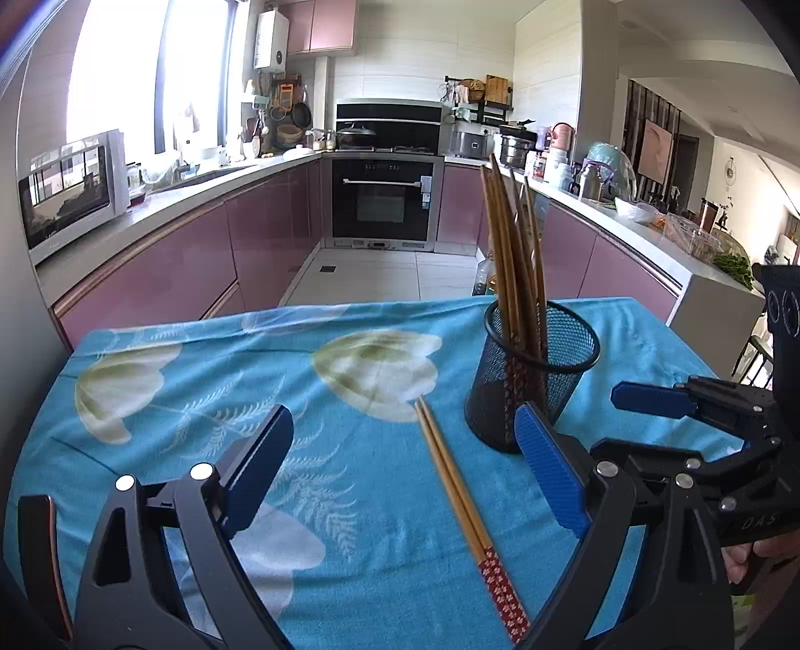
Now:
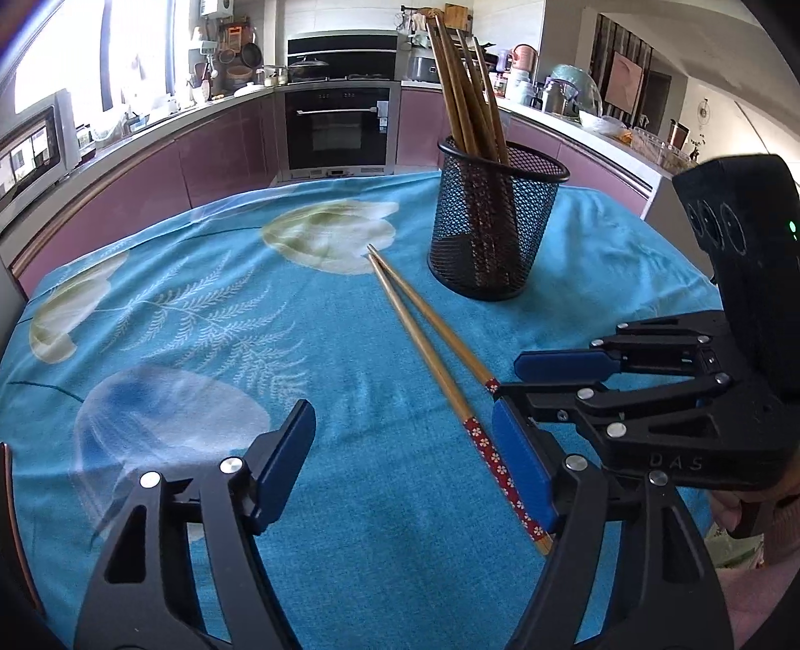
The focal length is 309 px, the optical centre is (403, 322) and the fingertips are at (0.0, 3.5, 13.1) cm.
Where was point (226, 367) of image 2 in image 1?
[286, 499]
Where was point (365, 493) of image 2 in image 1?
[397, 609]
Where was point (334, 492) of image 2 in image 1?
[374, 606]
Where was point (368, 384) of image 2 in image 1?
[406, 529]
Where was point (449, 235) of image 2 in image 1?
[487, 384]
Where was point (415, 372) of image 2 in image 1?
[445, 521]
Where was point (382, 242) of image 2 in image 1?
[425, 386]
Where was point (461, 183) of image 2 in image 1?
[502, 351]
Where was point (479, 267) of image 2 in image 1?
[509, 428]
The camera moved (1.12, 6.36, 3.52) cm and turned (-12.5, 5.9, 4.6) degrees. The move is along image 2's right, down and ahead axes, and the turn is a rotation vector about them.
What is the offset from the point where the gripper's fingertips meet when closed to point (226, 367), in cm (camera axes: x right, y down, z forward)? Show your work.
In image 1: (286, 499)
Lens distortion: too large to triangulate
Depth by eye ≈ 15.7 cm
Right of the camera ≈ -10.3 cm
Down from the camera ≈ 2.6 cm
From the fingertips = (right, down, depth) - fingertips = (-10.3, 2.6, 15.7) - (0.0, 3.5, 13.1) = (-10.3, -0.9, 2.6) cm
Between the fingers? no
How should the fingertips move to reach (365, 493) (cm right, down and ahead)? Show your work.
In image 1: (397, 609)
Lens distortion: too large to triangulate
Depth by eye ≈ 12.0 cm
Right of the camera ≈ -1.6 cm
Down from the camera ≈ 7.5 cm
From the fingertips = (right, down, depth) - fingertips = (-1.6, 7.5, 12.0) - (0.0, 3.5, 13.1) = (-1.6, 4.0, -1.1) cm
Between the fingers? no
